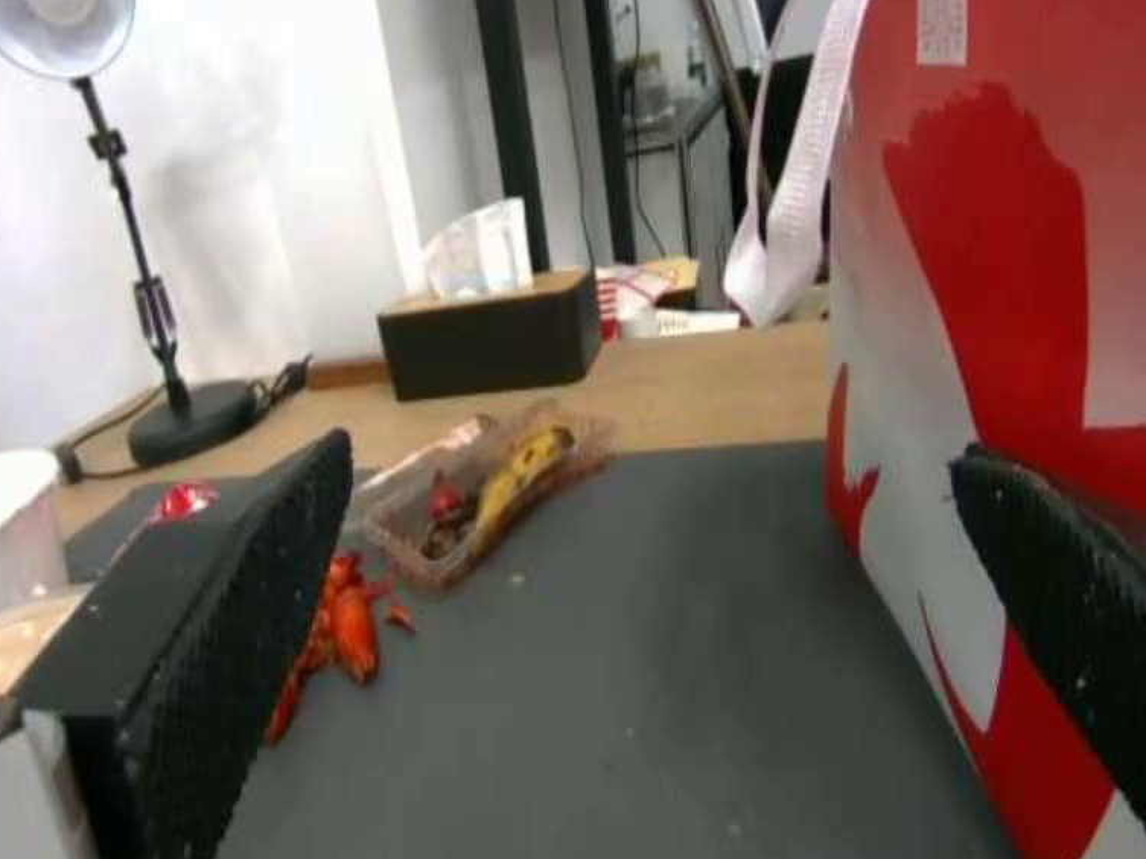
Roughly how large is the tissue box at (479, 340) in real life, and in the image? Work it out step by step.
Actual size ≈ 23.7 cm
Edge pixels: (386, 356), (598, 320)
Size in the image = √((598 − 386)² + (356 − 320)²) = 215 px
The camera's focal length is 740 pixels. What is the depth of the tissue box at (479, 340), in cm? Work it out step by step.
Depth = focal length × actual size / size in the image = 740 × 23.7 / 215 = 81.6 cm
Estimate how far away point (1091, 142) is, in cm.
17.7
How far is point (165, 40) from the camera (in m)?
0.912
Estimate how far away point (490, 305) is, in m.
0.773
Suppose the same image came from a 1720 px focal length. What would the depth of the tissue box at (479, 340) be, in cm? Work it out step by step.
Depth = focal length × actual size / size in the image = 1720 × 23.7 / 215 = 189.6 cm
